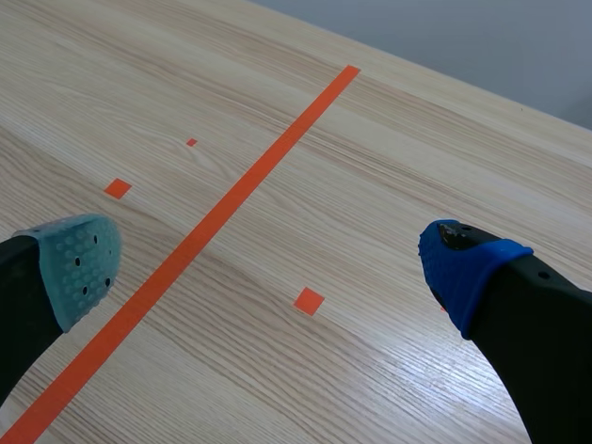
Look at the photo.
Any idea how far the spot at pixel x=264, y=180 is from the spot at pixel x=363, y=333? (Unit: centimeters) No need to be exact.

approx. 18 cm

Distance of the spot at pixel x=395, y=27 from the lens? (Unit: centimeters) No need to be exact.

approx. 105 cm

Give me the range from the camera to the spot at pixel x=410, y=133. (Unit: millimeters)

approx. 430 mm

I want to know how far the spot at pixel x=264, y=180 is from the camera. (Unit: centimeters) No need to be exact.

approx. 38 cm

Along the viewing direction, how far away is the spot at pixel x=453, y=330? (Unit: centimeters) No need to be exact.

approx. 30 cm

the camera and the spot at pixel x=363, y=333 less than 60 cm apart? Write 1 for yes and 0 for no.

1

